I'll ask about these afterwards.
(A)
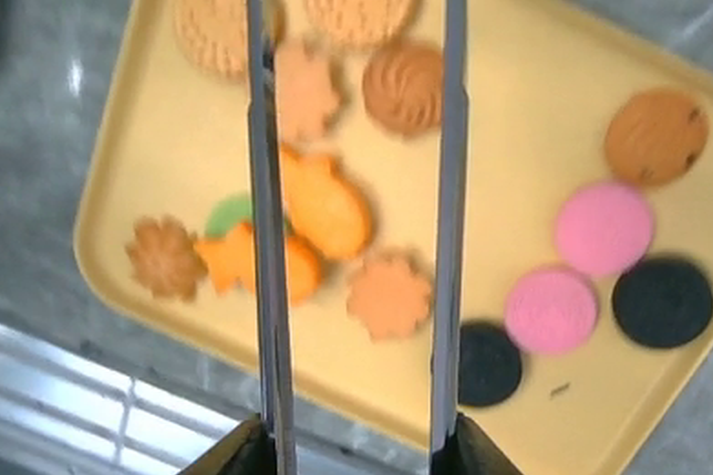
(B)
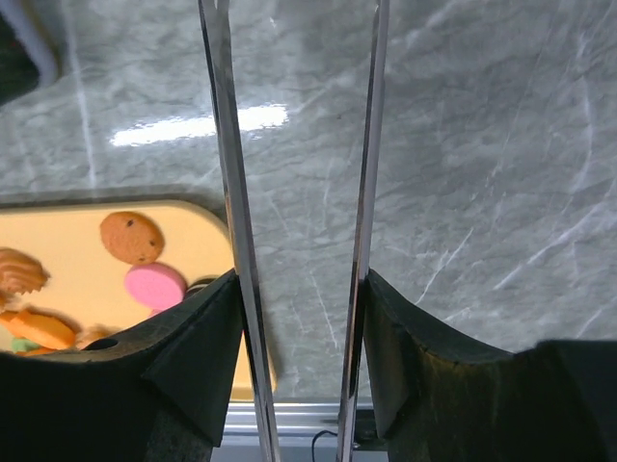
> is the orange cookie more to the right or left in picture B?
Left
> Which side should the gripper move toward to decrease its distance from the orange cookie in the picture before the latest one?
Right
